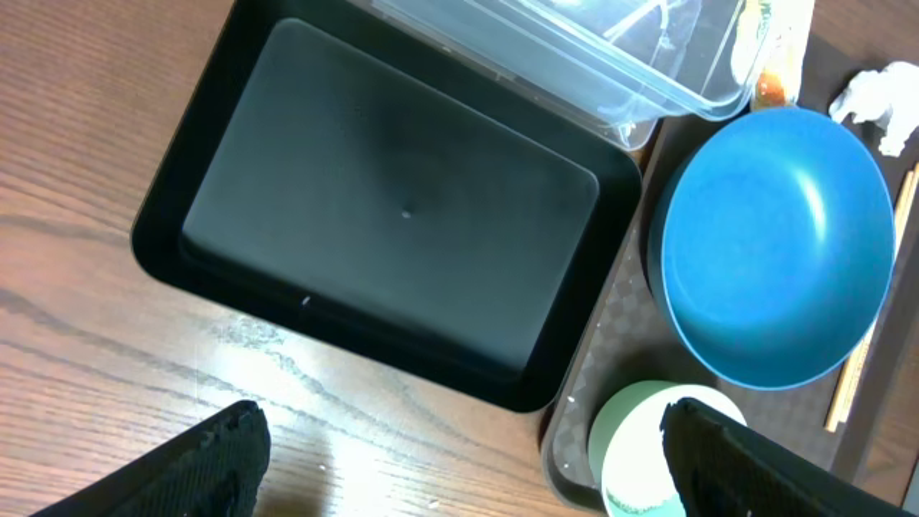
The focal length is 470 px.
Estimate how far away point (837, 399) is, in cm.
40.7
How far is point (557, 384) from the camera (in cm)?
32.0
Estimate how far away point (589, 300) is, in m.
0.33
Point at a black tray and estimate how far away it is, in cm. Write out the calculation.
Pixel: (389, 216)
Edges: (186, 113), (601, 289)
Size in pixels = √((601 − 186)² + (289 − 113)²) = 451 px
Physical size ≈ 29.0 cm
Depth = focal length × physical size ÷ size in pixels = 470 × 29.0 ÷ 451 = 30.2 cm
